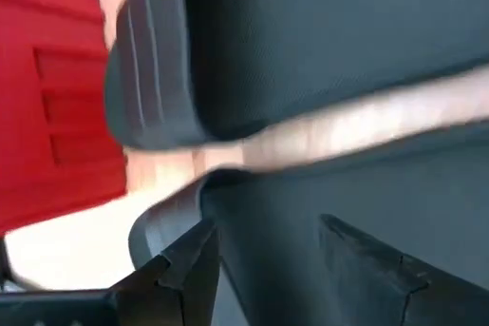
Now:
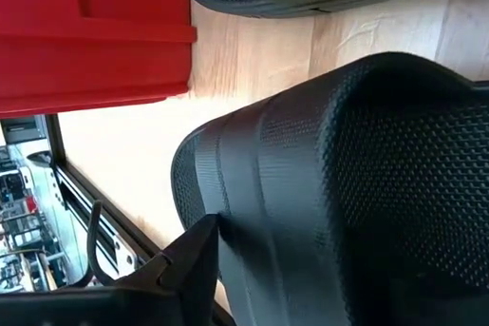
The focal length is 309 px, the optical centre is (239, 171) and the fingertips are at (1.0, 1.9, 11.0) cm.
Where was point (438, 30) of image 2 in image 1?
[241, 152]
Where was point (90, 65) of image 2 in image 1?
[59, 192]
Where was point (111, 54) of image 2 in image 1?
[73, 183]
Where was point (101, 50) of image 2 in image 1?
[66, 182]
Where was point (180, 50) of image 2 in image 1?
[118, 170]
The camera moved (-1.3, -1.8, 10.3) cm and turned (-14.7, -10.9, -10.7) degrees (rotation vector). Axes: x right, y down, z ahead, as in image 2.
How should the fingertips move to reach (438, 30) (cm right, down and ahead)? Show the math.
Same point in image 1: (241, 152)
Lens distortion: small
Without the rotation = (241, 152) rotated by (14.7, 10.9, 10.7) degrees = (314, 75)
Shift in x = 314 − 438 = -124 px
Pixels from centre = 314 − 239 = 75 px
Depth = (focal length × move right − pixels from centre × move ahead) ÷ shift = (309 × (-1.3) − 75 × 10.3) ÷ (-124) = (-401.7 − 772.5) ÷ (-124) = -1174.2 ÷ (-124) = 9.5 cm
Right of the camera ≈ 6.2 cm
Down from the camera ≈ -4.4 cm
Offset = (right, down, depth) − fingertips = (6.2, -4.4, 9.5) − (1.0, 1.9, 11.0) = (5.2, -6.3, -1.5) cm
Is that point where the fingertips would close? no
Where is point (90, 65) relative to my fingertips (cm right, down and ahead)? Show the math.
Same point in image 1: (59, 192)
Lens distortion: small
Without the rotation = (59, 192) rotated by (14.7, 10.9, 10.7) degrees = (133, 87)
Shift in x = 133 − 90 = 43 px
Pixels from centre = 133 − 239 = -106 px
Depth = (focal length × move right − pixels from centre × move ahead) ÷ shift = (309 × (-1.3) − (-106) × 10.3) ÷ 43 = (-401.7 − (-1091.8)) ÷ 43 = 690.1 ÷ 43 = 16.0 cm
Right of the camera = (x − centre x) × depth ÷ focal length = (90 − 239) × 16.0 ÷ 309 = -7.7 cm
Down from the camera = (y − centre y) × depth ÷ focal length = (65 − 171) × 16.0 ÷ 309 = -5.5 cm
Offset = (right, down, depth) − fingertips = (-7.7, -5.5, 16.0) − (1.0, 1.9, 11.0) = (-8.7, -7.4, 5.0) cm
Is that point where the fingertips would close? no
